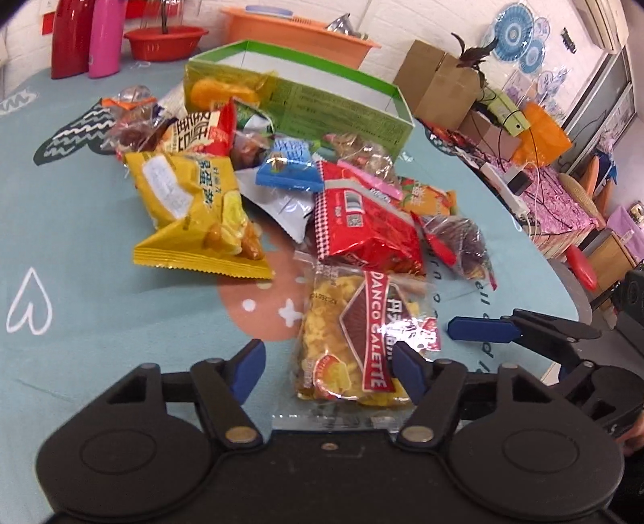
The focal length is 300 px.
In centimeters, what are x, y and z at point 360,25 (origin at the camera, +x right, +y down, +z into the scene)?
(8.3, -69.6, 61.6)

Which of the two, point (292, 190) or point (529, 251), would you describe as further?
point (529, 251)

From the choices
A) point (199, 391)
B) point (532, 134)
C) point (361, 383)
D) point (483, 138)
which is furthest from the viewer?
point (532, 134)

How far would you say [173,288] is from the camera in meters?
0.17

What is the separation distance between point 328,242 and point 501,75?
4.499 feet

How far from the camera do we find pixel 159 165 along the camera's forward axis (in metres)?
0.15

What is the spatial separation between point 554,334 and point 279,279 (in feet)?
0.67

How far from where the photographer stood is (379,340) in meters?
0.16

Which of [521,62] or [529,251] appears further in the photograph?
[521,62]

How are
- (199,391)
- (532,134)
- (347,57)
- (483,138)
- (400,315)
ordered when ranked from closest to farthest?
(199,391) < (400,315) < (347,57) < (483,138) < (532,134)

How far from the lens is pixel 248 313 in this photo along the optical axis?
0.575 ft

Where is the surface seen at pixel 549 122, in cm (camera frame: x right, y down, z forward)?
(97.1, -67.9, 93.0)

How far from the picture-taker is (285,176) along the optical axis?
19.1 centimetres

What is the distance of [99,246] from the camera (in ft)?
0.53

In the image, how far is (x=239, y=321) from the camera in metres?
0.17

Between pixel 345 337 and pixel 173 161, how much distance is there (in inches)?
5.69

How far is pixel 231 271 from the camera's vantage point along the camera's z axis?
17.0 centimetres

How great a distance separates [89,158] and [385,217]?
0.28 m

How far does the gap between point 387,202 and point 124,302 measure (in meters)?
0.20

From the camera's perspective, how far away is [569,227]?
869mm

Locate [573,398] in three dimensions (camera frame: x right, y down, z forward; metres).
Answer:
(0.122, 0.061, 0.103)

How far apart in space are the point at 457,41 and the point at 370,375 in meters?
1.14

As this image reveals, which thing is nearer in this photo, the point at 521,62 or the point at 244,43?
the point at 244,43
